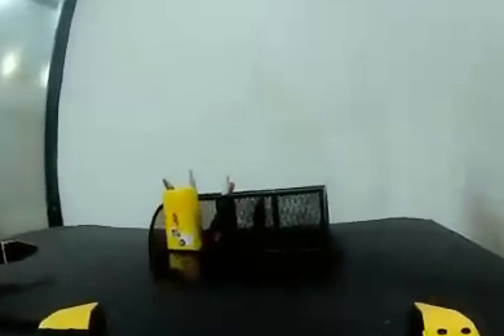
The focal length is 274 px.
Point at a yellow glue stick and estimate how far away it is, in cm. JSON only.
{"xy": [182, 220], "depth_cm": 34.1}
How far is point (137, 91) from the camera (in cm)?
74.8
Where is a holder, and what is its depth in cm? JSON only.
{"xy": [264, 217], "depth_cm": 38.3}
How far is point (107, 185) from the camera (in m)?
0.796
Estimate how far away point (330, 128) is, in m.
0.606
